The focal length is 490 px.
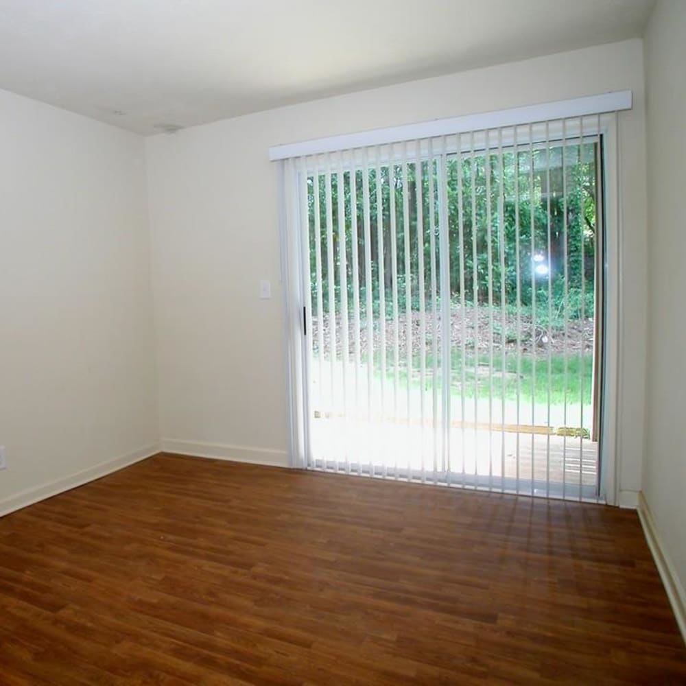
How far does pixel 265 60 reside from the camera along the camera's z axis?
263 cm

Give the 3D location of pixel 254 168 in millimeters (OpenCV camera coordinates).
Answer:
(-621, -1230, 3459)

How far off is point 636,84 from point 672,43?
2.02 feet

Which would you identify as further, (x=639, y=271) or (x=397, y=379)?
(x=397, y=379)

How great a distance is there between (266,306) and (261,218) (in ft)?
2.05

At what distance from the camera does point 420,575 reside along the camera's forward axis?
214cm

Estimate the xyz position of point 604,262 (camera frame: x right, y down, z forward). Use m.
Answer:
(1.42, -0.44, 2.67)

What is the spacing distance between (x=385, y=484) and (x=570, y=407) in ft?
4.00

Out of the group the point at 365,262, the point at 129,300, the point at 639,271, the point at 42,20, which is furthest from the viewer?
the point at 129,300

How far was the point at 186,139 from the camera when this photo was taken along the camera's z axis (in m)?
3.66

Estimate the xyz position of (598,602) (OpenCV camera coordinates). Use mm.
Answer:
(992, 1008, 1906)

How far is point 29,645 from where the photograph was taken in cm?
175

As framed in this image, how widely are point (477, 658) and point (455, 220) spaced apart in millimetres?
2195

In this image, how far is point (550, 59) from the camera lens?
270 cm

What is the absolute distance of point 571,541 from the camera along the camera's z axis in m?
2.37

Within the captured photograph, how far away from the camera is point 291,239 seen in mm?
3357

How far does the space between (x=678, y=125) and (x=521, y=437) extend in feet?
5.66

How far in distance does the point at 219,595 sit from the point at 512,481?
1.81 metres

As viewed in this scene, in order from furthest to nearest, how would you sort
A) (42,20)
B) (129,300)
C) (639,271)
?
1. (129,300)
2. (639,271)
3. (42,20)

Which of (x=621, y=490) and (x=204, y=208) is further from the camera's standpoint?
(x=204, y=208)

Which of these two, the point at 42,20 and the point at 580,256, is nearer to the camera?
the point at 42,20

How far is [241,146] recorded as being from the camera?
3490 millimetres

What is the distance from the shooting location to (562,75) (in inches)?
105
